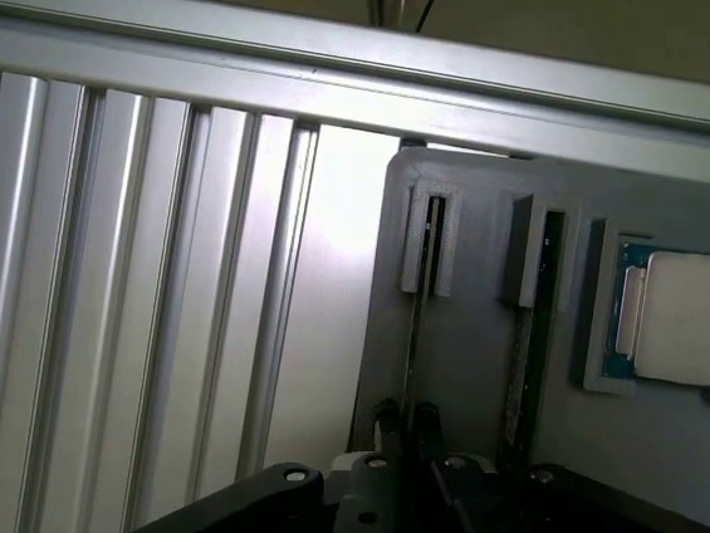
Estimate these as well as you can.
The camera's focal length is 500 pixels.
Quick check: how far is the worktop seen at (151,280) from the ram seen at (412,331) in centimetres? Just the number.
9.7
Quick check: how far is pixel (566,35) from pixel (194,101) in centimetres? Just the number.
107.1
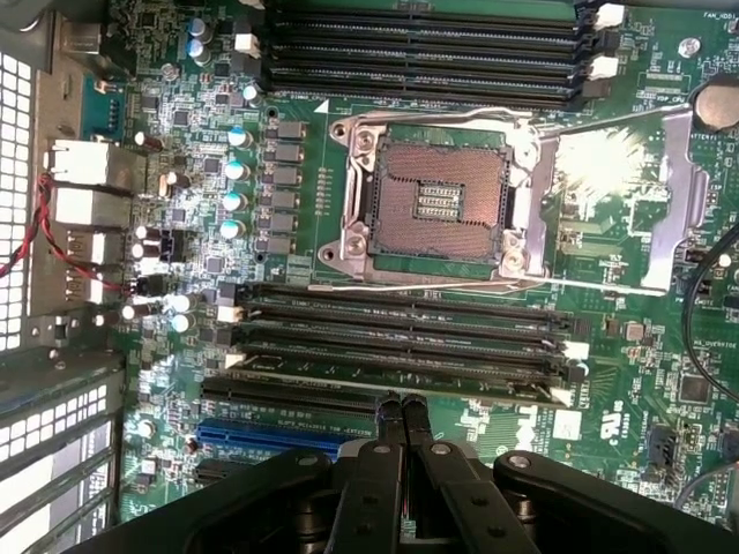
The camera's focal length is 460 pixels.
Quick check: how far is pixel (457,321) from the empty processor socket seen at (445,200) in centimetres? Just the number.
5.4
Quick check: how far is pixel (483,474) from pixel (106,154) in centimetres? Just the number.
18.5
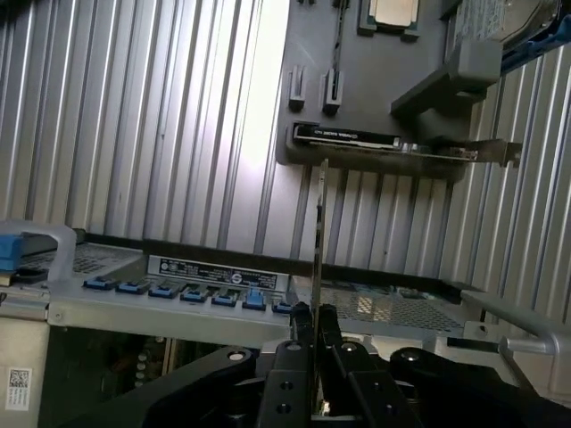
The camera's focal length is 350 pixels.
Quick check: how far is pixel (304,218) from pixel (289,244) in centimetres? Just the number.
3.3
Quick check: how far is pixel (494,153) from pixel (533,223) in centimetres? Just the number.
17.8
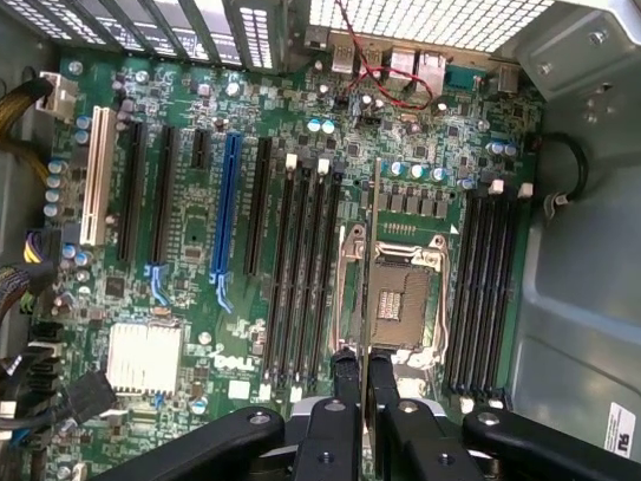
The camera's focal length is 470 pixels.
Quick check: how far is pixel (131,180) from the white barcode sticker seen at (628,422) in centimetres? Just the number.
30.1
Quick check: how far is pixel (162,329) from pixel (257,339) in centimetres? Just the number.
6.2
